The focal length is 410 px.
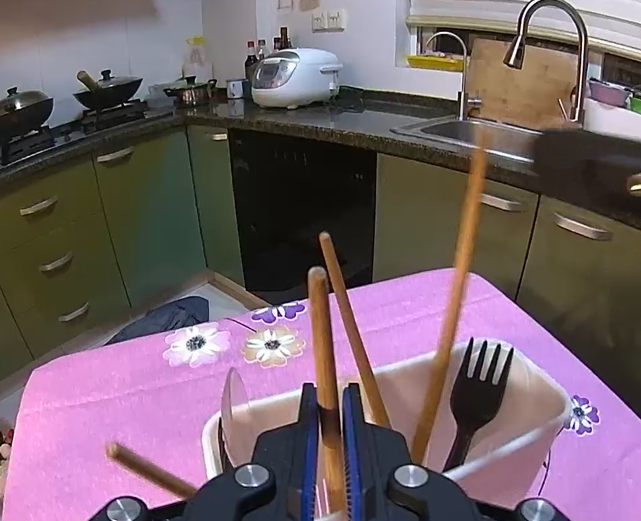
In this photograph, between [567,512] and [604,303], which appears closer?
[567,512]

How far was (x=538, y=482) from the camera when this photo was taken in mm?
257

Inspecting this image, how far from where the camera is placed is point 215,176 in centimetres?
149.2

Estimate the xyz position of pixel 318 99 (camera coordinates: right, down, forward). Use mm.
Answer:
(-8, -574, 1376)

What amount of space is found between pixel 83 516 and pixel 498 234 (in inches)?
33.90

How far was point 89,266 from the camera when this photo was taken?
1364 mm

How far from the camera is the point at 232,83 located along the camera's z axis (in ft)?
5.903

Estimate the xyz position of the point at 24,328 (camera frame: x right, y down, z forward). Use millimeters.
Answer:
(-1093, 221, 1205)

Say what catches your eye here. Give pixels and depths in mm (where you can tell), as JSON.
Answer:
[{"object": "black fork", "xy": [478, 386], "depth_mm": 177}, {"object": "spoon", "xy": [235, 400]}, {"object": "pink table mat", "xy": [120, 405], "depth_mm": 343}, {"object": "white utensil holder", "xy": [519, 425], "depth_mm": 167}]

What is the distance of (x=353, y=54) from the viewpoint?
151.6cm

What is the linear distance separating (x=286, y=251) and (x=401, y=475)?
4.284ft

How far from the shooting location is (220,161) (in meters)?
1.436

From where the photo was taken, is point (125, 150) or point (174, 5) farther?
point (174, 5)

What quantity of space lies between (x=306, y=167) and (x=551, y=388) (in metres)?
1.064

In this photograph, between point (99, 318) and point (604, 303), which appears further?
point (99, 318)

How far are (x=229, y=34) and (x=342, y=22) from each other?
642 millimetres

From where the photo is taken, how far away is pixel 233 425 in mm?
148

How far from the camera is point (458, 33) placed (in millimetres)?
1273
